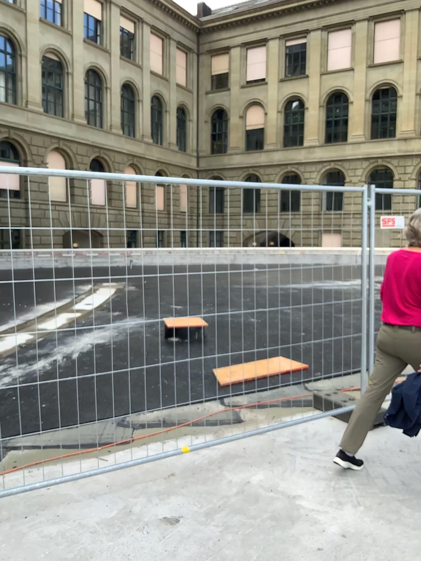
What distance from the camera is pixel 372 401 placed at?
306 cm

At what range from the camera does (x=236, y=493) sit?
2893 mm

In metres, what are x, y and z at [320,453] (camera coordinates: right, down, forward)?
(0.79, 1.26, 3.41)

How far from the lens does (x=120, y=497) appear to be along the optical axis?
285 centimetres

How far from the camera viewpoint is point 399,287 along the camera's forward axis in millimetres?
3072

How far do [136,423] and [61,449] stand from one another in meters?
0.64

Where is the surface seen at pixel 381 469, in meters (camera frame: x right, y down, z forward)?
(1.14, 1.27, 3.15)

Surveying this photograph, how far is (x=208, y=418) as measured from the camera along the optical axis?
407 centimetres

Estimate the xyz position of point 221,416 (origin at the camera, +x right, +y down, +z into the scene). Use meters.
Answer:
(0.09, 1.20, 4.12)

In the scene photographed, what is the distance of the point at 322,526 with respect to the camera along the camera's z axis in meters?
2.55

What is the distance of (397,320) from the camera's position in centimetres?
306

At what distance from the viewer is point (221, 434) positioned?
12.4 ft

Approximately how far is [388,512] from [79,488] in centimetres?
185

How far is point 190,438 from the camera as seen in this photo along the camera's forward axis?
145 inches

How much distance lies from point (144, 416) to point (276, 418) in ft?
3.72
